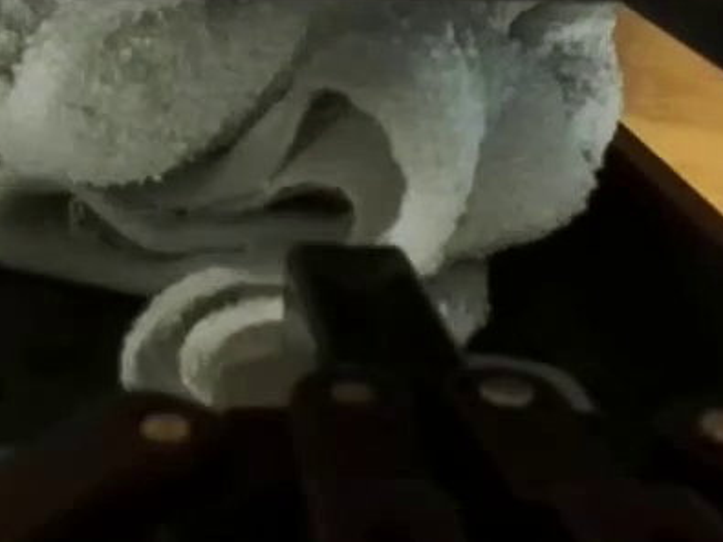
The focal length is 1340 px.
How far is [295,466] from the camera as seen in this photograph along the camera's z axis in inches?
4.62

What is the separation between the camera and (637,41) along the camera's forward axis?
0.321 meters

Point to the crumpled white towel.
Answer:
(141, 99)

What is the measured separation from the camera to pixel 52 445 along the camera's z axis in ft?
0.382

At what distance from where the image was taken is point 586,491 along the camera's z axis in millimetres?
111

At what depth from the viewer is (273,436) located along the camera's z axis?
0.130 metres

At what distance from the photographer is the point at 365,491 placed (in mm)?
107

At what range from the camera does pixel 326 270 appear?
0.161m
